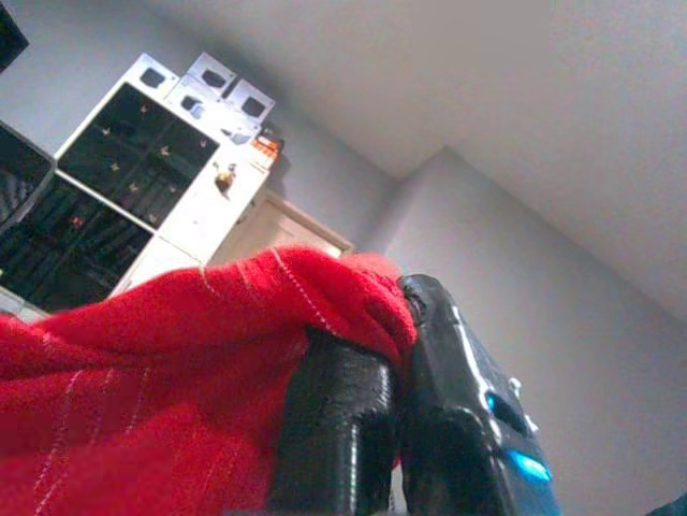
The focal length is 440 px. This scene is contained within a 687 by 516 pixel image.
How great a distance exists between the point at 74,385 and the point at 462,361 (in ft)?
0.246

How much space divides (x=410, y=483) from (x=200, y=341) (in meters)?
0.046

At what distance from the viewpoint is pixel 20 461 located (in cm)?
8.6

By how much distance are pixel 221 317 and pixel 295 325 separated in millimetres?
15

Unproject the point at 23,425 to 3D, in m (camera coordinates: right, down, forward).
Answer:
(-0.064, 0.033, 0.085)

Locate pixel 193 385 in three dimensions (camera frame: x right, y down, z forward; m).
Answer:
(-0.030, 0.025, 0.085)

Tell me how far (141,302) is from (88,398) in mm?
22

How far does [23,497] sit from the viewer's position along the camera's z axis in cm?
8.3

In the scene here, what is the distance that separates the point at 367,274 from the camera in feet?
0.233

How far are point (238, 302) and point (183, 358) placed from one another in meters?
0.020

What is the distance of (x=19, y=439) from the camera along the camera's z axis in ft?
0.281

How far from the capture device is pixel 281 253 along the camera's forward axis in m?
0.075

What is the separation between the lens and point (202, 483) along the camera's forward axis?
0.079m

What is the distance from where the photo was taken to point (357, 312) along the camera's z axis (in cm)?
6.7

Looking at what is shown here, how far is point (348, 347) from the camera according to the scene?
0.212ft

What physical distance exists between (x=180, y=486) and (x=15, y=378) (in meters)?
0.040

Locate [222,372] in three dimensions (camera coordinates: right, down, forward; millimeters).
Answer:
(-24, 22, 84)

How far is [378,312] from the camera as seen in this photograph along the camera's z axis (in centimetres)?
6.7
